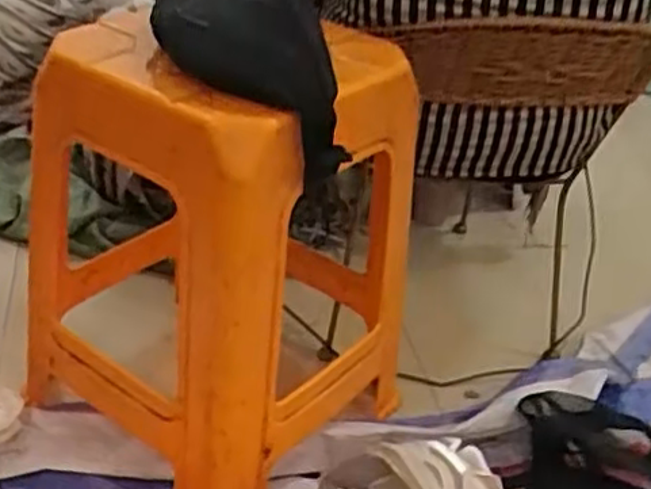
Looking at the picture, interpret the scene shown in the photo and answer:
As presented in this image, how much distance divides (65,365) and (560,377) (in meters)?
0.617

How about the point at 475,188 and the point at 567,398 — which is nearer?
the point at 567,398

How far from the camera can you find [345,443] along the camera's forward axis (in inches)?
38.16

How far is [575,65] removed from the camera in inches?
39.24

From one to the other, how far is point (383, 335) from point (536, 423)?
0.208 meters

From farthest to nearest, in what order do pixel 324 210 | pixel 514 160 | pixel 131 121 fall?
pixel 324 210, pixel 514 160, pixel 131 121

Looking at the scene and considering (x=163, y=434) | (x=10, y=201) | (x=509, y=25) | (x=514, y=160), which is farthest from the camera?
(x=10, y=201)

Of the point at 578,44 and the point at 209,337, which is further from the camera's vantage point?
the point at 578,44

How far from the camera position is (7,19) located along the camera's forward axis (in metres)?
1.389

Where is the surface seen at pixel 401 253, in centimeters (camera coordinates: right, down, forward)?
(8.2, 1.3, 94.1)

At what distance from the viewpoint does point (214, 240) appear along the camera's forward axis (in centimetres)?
72.9

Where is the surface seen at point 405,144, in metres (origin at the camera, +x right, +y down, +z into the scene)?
(0.075, -0.095, 0.834)

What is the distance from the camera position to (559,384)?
104.7 centimetres

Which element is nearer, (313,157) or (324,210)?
(313,157)

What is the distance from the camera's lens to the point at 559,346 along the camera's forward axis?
126.2 cm

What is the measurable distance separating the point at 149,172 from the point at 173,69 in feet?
0.320

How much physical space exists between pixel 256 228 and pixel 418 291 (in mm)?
736

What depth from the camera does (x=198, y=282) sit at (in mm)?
756

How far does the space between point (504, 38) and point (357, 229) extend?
0.566 metres

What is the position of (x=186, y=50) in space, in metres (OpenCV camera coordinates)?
(-0.127, -0.171, 0.748)

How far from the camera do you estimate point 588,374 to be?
1068mm

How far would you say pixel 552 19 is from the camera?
0.939 meters

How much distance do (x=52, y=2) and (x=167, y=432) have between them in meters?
0.901
